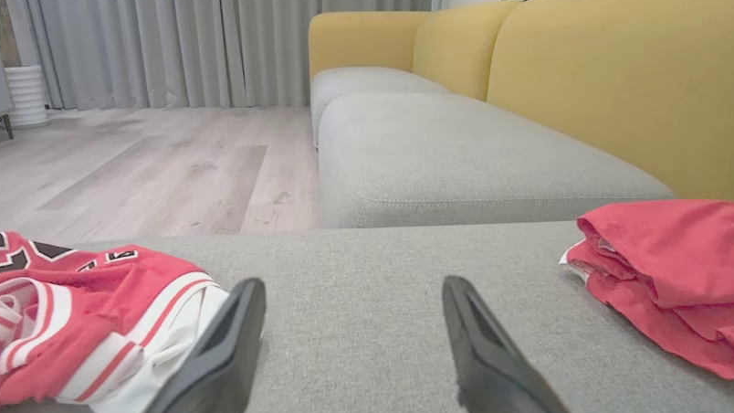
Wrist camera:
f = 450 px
The surface at (124, 53) is how far from the camera? Round it. Write numbers in words. -> three hundred forty-two centimetres
What's the camera depth reading for the surface at (367, 91)? Round it. Write numbers in words. -> one hundred sixty-seven centimetres
Give me the range from the camera to the surface at (67, 43). Round it. Write numbers in words. -> three hundred thirty-three centimetres
